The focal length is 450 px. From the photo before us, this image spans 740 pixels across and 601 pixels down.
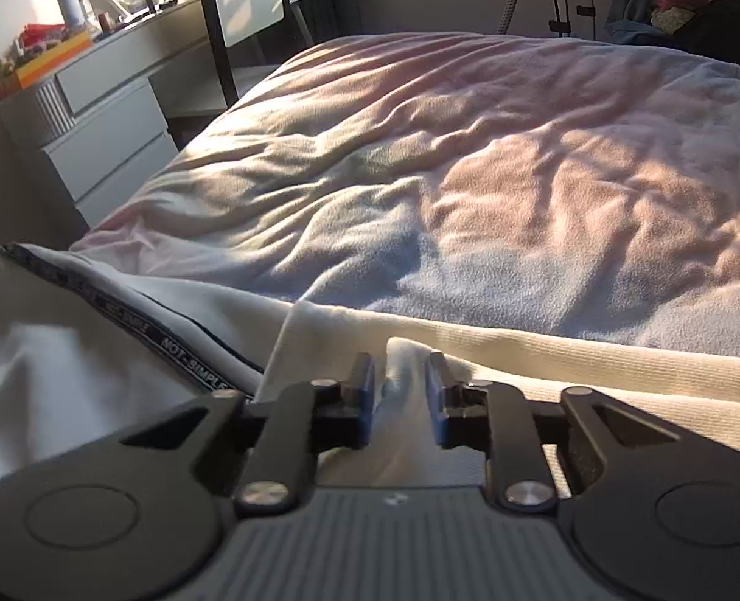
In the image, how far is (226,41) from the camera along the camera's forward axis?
1095mm

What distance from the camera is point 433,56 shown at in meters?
0.434

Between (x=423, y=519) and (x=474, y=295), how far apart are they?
19.5 centimetres

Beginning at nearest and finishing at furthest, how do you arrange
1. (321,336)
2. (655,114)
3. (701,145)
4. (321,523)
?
(321,523), (321,336), (701,145), (655,114)

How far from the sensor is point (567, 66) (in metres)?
0.385

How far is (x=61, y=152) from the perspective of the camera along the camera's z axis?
2.903ft

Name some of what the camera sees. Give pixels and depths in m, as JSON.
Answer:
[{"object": "bed", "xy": [512, 171], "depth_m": 0.308}]

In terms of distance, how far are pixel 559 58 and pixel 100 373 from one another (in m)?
0.486

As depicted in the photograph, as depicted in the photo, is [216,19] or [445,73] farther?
[216,19]

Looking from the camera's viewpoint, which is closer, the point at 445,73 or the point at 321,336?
the point at 321,336

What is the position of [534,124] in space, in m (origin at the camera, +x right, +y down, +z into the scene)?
(0.137, -0.146, 0.341)

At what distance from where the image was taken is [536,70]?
0.388 meters

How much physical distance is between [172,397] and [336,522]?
0.590ft

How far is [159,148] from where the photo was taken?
1.144 meters

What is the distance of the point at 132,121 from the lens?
3.399 ft

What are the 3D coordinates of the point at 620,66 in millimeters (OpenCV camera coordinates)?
(257, -238, 372)

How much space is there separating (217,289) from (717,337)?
0.904ft

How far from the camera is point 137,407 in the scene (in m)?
0.204
